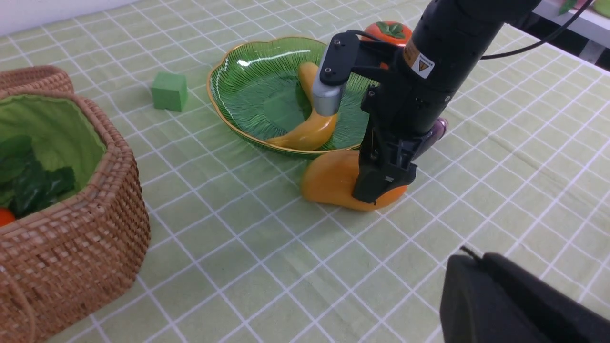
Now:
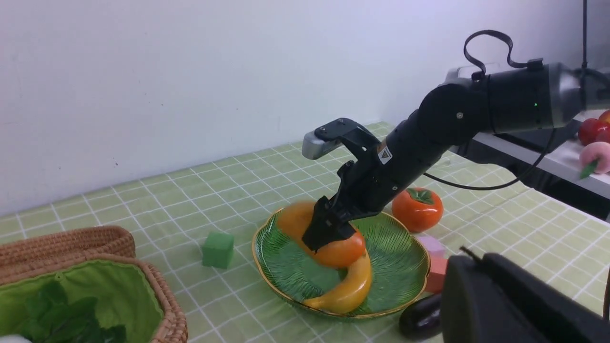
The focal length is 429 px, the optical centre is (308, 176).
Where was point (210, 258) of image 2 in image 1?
[161, 101]
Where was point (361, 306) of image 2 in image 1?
[326, 144]
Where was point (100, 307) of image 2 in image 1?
[39, 148]
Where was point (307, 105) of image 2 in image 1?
out of view
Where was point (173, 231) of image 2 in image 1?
[118, 73]
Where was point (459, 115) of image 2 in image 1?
moved
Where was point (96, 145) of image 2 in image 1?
out of view
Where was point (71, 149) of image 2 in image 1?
out of view
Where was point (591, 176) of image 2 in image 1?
[569, 10]
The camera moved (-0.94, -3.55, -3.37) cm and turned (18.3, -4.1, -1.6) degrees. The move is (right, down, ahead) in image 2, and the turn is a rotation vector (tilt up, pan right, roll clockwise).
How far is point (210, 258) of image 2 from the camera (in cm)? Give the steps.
Match in image 1: (161, 101)
Lens distortion: small
Corrected for the turn = (161, 101) rotated by (-18.3, 4.1, 1.6) degrees = (196, 236)
Shift in y = 236 - 258 = -22 px
Pixels from centre = 236 - 176 = 60 px
Depth = (focal length × move down - pixels from centre × move ahead) / shift = (429 × (-3.55) - 60 × (-3.37)) / (-22) = (-1522.95 - (-202.2)) / (-22) = -1320.75 / (-22) = 60.0 cm
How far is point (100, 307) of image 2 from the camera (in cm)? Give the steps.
Match in image 1: (39, 148)
Lens distortion: small
Corrected for the turn = (39, 148) rotated by (-18.3, 4.1, 1.6) degrees = (72, 279)
Shift in x = 72 - 100 = -28 px
Pixels from centre = 72 - 308 = -236 px
Depth = (focal length × move right - pixels from centre × move ahead) / shift = (429 × (-0.94) - (-236) × (-3.37)) / (-28) = (-403.26 - 795.32) / (-28) = -1198.58 / (-28) = 42.8 cm
